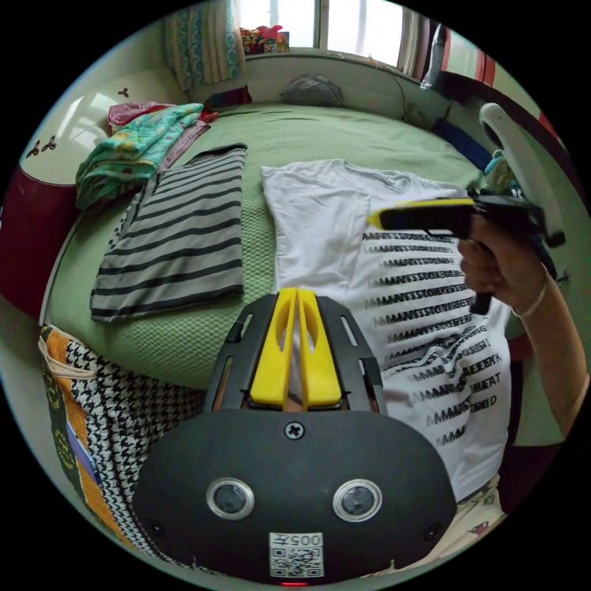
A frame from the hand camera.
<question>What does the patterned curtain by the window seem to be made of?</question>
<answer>fabric</answer>
<question>how far between the white t-shirt seen at x=345, y=247 and the point at x=173, y=189
No need to be exact.</question>
<answer>38 centimeters.</answer>
<question>Could you figure out which of the white t-shirt seen at x=345, y=247 and the point at x=214, y=398 is farther away?</question>
<answer>The white t-shirt seen at x=345, y=247.</answer>
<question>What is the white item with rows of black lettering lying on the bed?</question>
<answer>a t-shirt</answer>
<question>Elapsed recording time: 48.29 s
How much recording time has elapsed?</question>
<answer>48.29 s</answer>
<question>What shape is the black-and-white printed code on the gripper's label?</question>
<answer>square</answer>
<question>The point at x=260, y=233 — depth? No need to be exact.</question>
<answer>26 centimeters.</answer>
